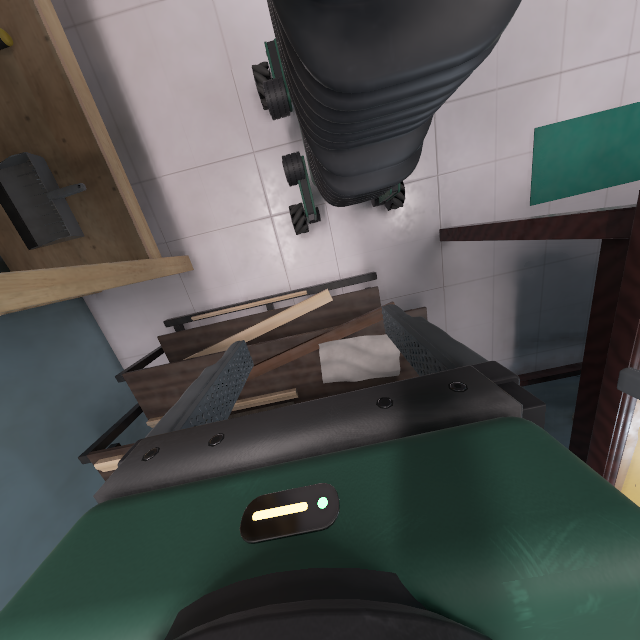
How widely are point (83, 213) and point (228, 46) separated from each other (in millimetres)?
802

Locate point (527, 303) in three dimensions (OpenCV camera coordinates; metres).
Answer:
(1.079, -0.086, 1.195)

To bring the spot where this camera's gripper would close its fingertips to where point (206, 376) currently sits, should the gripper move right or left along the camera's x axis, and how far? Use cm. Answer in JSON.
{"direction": "left", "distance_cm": 6.3}

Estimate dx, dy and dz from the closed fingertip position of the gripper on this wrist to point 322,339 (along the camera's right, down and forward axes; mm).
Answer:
(13, 56, 634)

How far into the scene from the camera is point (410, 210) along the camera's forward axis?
104.0cm

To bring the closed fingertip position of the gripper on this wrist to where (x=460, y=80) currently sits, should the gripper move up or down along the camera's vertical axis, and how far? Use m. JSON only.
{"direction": "up", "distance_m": 0.356}

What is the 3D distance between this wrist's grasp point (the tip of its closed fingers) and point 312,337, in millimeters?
652

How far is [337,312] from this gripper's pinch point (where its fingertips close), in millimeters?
878

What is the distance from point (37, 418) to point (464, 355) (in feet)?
4.63

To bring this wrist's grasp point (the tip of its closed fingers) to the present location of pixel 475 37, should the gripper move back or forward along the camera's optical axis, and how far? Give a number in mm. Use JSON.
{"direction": "forward", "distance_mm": 83}

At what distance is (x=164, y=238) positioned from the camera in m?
1.05

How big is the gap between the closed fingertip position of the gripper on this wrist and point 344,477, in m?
0.14

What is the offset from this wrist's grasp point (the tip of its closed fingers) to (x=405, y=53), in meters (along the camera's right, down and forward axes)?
(0.104, -0.326, 0.084)

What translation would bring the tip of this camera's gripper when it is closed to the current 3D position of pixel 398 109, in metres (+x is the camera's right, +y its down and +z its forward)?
(0.120, -0.327, 0.157)

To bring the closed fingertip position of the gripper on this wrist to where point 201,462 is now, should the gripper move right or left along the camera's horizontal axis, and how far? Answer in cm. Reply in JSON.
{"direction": "left", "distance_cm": 2.8}

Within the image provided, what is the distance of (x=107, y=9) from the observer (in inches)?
31.86

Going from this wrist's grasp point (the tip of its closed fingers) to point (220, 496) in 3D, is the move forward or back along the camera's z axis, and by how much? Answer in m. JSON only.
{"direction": "back", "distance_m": 0.135}

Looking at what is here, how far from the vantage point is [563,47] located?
87.4 cm

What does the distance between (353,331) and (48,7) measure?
133.1cm

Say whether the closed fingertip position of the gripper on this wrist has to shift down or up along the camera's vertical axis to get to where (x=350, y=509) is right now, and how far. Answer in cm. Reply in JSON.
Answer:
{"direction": "down", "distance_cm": 2.1}
